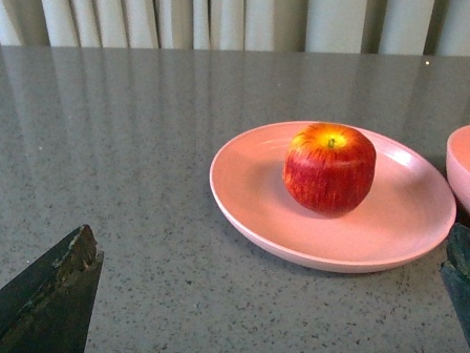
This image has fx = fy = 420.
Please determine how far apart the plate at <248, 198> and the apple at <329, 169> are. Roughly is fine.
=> About 8 centimeters
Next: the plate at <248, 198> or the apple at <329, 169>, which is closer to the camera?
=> The apple
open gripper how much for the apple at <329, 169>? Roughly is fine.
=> About 7 centimeters
